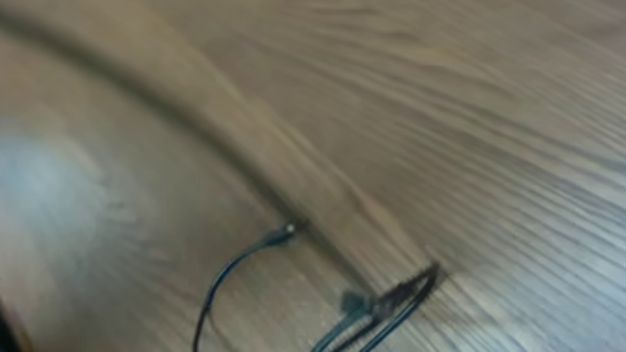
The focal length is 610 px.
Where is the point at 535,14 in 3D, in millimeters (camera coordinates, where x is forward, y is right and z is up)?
(441, 158, 116)

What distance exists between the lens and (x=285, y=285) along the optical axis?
0.49 m

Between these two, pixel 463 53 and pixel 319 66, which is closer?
pixel 463 53

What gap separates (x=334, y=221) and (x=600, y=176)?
18.9cm

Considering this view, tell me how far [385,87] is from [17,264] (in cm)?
45.7

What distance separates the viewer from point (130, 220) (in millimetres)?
590

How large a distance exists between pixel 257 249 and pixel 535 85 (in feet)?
0.82

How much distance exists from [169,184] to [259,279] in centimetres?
14.2

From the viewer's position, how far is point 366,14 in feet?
1.67

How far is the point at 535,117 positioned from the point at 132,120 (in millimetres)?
392

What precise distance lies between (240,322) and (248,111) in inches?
7.32

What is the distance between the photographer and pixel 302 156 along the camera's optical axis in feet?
1.67

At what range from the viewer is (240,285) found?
0.51 metres

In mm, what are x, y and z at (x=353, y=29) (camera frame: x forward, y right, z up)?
(513, 33, 124)

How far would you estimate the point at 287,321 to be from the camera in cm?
48.1

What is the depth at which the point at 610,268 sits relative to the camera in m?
0.38

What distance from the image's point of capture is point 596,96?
0.41 metres

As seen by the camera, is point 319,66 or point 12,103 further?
point 12,103

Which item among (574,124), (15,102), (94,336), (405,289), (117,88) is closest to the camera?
(574,124)

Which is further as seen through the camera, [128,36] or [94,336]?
[128,36]

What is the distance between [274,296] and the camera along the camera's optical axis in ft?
1.61

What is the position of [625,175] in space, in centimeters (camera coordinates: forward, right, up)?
(39.1, 19.3, 0.1)

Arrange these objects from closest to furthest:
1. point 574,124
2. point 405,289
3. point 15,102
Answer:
point 574,124 < point 405,289 < point 15,102
